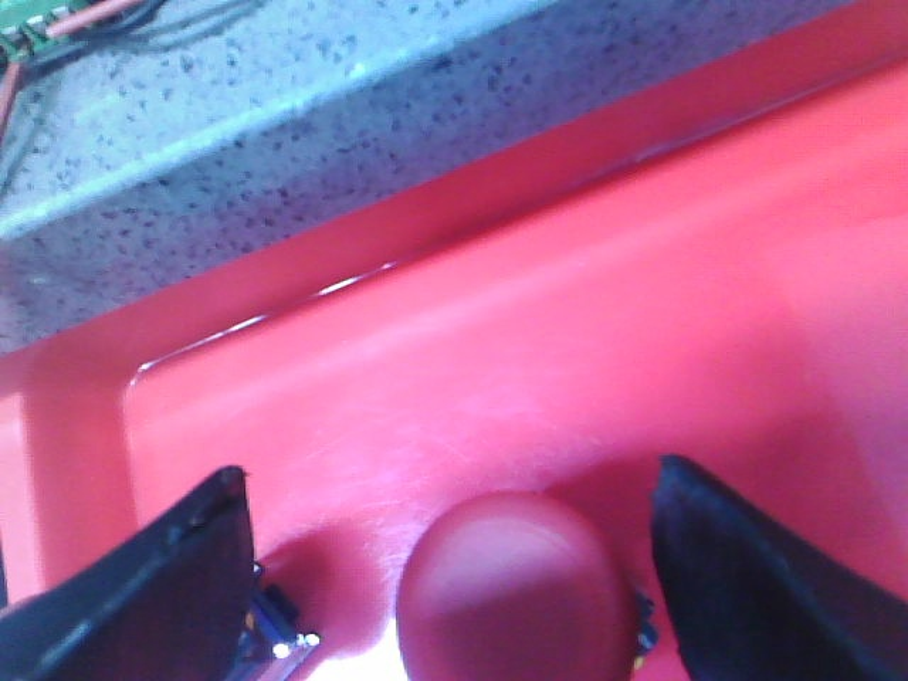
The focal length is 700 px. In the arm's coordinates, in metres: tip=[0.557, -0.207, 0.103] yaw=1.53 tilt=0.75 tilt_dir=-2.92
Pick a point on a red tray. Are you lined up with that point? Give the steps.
Red tray: at (701, 304)
Where the gripper would land if it went straight down: (467, 515)
Error right in the picture ≈ 0.050 m
Error up in the picture ≈ 0.060 m
Picture right, in the arm's axes = (cos(yaw), sin(yaw)) = (cos(1.53), sin(1.53)) = (0.041, 0.999)
Picture up, in the arm's axes = (-sin(yaw), cos(yaw)) = (-0.999, 0.041)
Move = error right * picture right + error up * picture up = 0.050 * (0.041, 0.999) + 0.060 * (-0.999, 0.041) = (-0.058, 0.052) m
New position = tip + move = (0.557, -0.207) + (-0.058, 0.052) = (0.499, -0.155) m
Distance to move = sqrt((-0.058)^2 + 0.052^2) = 0.078 m
Lined up (within 0.02 m)? 0.078 >= 0.02, so no
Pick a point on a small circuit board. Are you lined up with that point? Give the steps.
Small circuit board: at (26, 46)
Where the gripper would land if it went straight down: (467, 515)
Error right in the picture ≈ -0.073 m
Error up in the picture ≈ 0.084 m
Picture right, in the arm's axes = (cos(yaw), sin(yaw)) = (cos(1.53), sin(1.53)) = (0.041, 0.999)
Picture up, in the arm's axes = (-sin(yaw), cos(yaw)) = (-0.999, 0.041)
Move = error right * picture right + error up * picture up = -0.073 * (0.041, 0.999) + 0.084 * (-0.999, 0.041) = (-0.087, -0.069) m
New position = tip + move = (0.557, -0.207) + (-0.087, -0.069) = (0.470, -0.276) m
Distance to move = sqrt((-0.087)^2 + (-0.069)^2) = 0.111 m
Lined up (within 0.02 m)? 0.111 >= 0.02, so no
